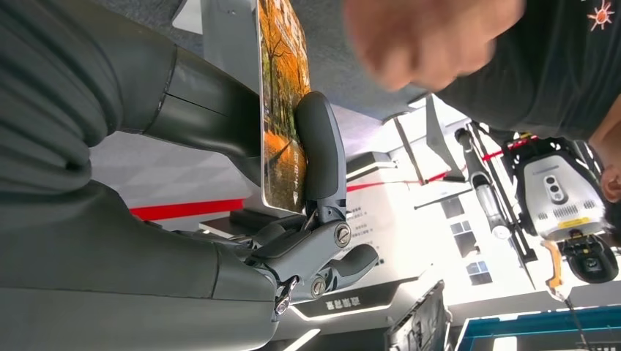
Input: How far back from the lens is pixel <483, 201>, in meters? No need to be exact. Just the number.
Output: 1.62
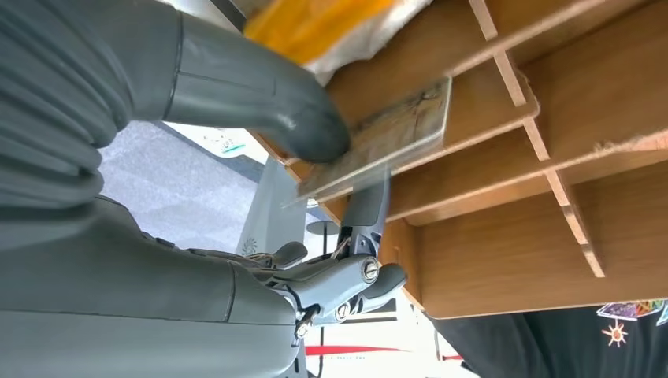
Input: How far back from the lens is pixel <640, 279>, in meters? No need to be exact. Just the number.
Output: 0.18
